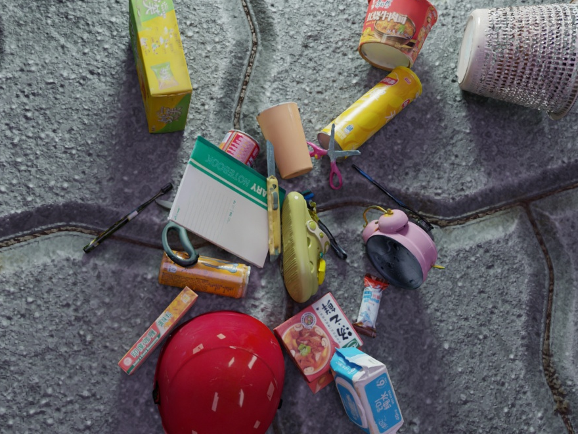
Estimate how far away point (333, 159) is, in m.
1.062
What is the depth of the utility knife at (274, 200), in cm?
104.9
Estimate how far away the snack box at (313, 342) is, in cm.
100.5
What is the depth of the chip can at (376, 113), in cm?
111.8
